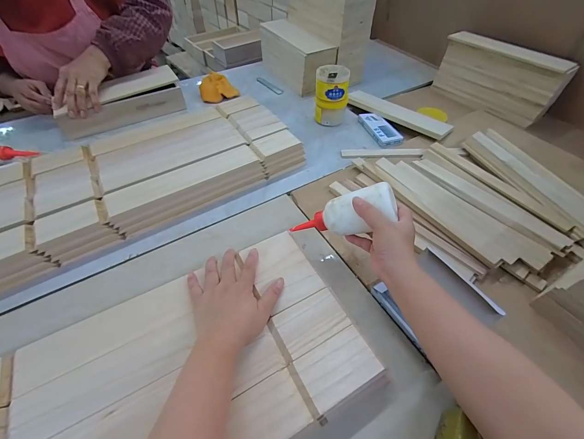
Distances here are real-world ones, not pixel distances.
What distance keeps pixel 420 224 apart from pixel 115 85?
0.767 m

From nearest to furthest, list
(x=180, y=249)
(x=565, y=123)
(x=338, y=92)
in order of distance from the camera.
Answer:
1. (x=180, y=249)
2. (x=338, y=92)
3. (x=565, y=123)

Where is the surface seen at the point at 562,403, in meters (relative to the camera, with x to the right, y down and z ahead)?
(0.203, 0.138, 0.210)

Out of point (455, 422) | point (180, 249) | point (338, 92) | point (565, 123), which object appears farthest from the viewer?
point (565, 123)

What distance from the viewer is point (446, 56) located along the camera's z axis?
2.717 ft

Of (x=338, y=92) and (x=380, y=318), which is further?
(x=338, y=92)

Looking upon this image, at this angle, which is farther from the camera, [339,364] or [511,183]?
[511,183]

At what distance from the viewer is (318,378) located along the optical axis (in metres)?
0.304

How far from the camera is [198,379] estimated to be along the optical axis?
251 mm

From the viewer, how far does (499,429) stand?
0.224 m

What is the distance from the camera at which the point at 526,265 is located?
422 millimetres

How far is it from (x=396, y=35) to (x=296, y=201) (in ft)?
3.418

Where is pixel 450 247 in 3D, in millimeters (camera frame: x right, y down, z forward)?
(256, 45, 451)

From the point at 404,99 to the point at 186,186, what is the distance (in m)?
0.726

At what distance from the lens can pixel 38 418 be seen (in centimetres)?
29.3

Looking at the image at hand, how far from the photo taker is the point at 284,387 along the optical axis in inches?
11.80

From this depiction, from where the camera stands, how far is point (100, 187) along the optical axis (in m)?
0.493

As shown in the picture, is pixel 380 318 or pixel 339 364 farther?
pixel 380 318

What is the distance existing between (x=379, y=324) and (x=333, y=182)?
0.933ft

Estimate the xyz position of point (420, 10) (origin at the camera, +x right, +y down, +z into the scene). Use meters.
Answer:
(0.462, -0.753, 1.010)

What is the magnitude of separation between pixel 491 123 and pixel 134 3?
959 millimetres

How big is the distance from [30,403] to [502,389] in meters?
0.464

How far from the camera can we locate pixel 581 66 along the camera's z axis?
680 mm
